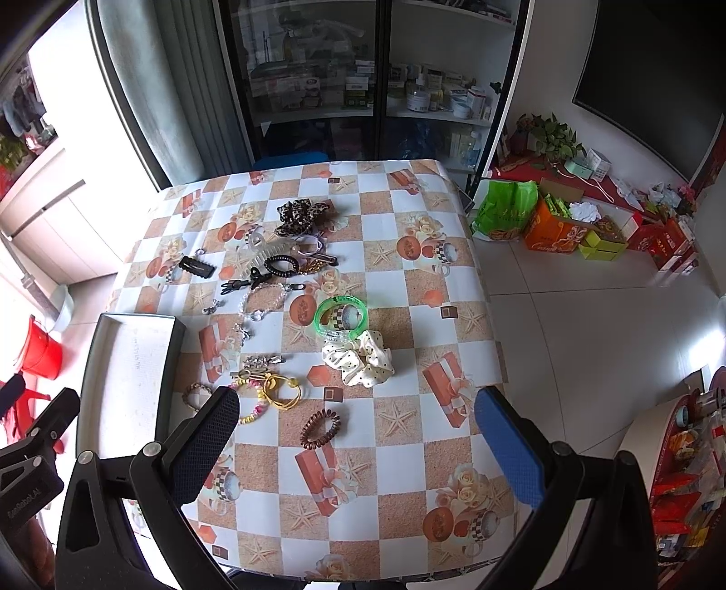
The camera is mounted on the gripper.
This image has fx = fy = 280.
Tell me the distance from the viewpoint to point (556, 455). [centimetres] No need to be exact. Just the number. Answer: 6
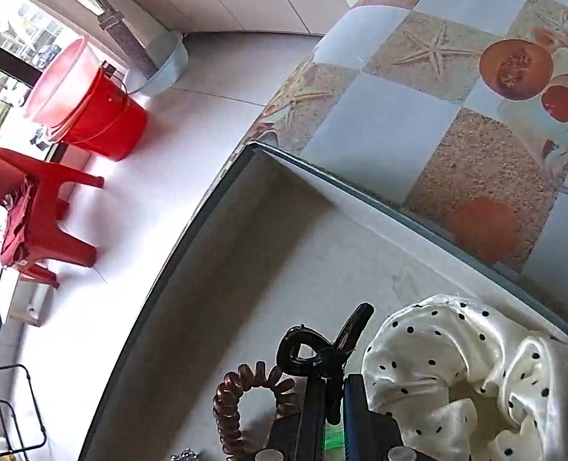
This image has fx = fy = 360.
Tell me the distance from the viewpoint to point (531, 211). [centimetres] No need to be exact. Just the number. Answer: 13
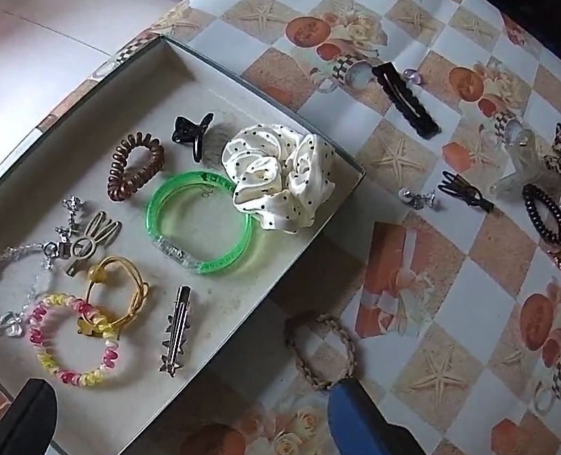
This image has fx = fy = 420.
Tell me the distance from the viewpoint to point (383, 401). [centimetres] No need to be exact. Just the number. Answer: 29
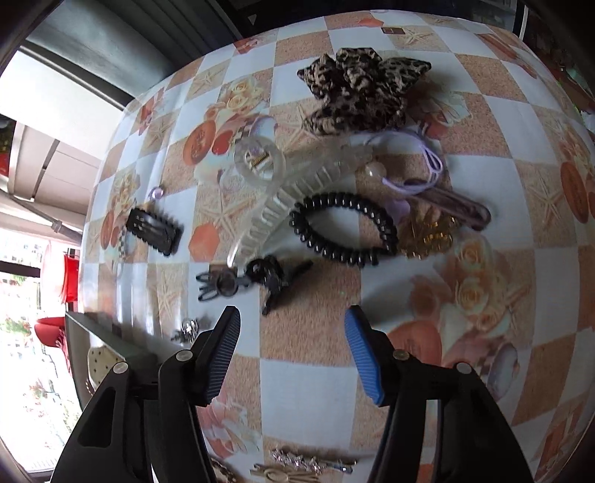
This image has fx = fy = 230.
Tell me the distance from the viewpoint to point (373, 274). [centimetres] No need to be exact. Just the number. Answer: 12
